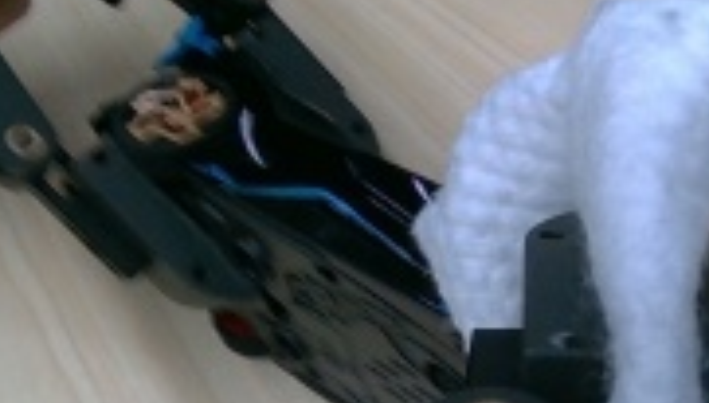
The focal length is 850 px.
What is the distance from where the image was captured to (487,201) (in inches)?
4.25

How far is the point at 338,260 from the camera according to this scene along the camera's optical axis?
0.133m

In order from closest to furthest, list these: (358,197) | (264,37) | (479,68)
(358,197) → (264,37) → (479,68)

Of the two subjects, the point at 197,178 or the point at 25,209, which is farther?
the point at 25,209

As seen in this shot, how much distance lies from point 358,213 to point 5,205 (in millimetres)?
143

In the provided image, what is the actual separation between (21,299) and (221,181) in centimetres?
9.7

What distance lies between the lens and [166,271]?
165 millimetres

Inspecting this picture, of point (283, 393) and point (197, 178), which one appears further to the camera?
point (283, 393)

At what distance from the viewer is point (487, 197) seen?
0.108 meters

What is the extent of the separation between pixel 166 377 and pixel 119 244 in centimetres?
5.0

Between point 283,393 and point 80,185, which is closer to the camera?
point 80,185

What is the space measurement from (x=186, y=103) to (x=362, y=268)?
62 mm

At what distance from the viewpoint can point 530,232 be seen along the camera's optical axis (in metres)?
0.097

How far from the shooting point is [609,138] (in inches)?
3.47

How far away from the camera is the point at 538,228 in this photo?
9.7 centimetres

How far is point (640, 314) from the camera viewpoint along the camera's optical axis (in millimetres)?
79

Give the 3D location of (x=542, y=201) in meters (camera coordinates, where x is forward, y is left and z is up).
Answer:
(0.104, -0.024, 0.000)

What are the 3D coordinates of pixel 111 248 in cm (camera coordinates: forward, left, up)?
(17.0, 4.3, -0.9)

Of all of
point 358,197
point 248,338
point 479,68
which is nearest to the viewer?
point 358,197

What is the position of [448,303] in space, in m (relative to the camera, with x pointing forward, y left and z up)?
(0.113, -0.013, -0.014)

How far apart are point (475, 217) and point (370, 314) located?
0.134ft

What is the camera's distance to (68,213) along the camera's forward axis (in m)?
0.169

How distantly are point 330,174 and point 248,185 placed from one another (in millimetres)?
15
